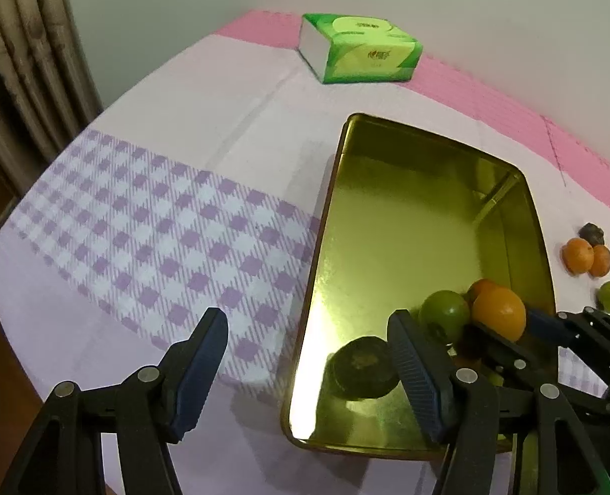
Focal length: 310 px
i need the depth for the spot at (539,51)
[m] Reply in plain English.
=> In camera coordinates, the spot at (539,51) has a depth of 0.308 m.
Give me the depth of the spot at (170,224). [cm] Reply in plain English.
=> The z-distance from the camera to the spot at (170,224) is 21.6 cm.
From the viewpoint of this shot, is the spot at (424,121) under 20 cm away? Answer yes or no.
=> No
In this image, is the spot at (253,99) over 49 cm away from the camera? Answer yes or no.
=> No
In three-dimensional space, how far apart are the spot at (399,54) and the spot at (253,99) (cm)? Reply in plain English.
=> A straight line from the spot at (399,54) to the spot at (253,99) would be 19.0 cm long.
